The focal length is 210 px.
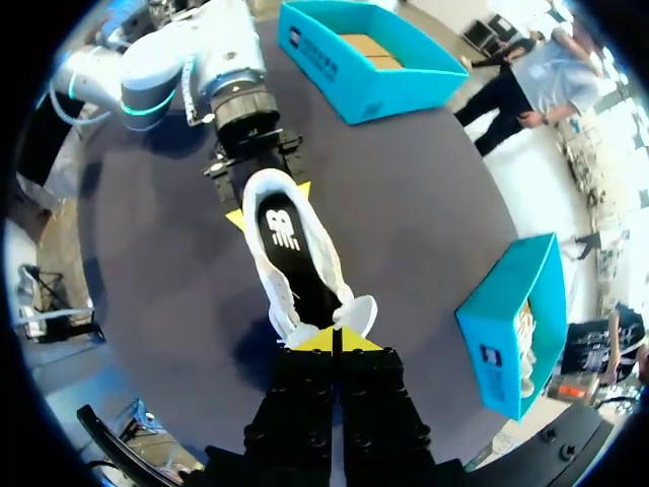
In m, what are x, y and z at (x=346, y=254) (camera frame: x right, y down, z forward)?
(0.011, 0.007, 0.325)

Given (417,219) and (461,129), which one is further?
(461,129)

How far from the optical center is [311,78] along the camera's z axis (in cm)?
34.4

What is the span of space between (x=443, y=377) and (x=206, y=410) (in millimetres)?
457

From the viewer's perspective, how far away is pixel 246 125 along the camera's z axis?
0.576 feet

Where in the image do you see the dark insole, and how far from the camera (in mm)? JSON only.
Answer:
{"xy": [294, 249], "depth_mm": 266}

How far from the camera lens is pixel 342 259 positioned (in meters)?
0.32

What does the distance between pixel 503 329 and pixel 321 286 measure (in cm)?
29.3

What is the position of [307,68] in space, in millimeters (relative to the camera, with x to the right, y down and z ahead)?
(-66, -385, 330)

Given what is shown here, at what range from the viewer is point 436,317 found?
0.35 m

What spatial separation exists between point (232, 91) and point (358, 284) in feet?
1.03

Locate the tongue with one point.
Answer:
(354, 308)

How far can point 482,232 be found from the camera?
15.85 inches

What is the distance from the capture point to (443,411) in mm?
336

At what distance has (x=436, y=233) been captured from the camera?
14.51 inches

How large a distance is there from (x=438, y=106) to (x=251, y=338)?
2.119 ft

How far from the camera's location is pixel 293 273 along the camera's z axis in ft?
0.86

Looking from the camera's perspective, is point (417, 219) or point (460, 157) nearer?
point (417, 219)

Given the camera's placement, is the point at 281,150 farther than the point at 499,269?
No
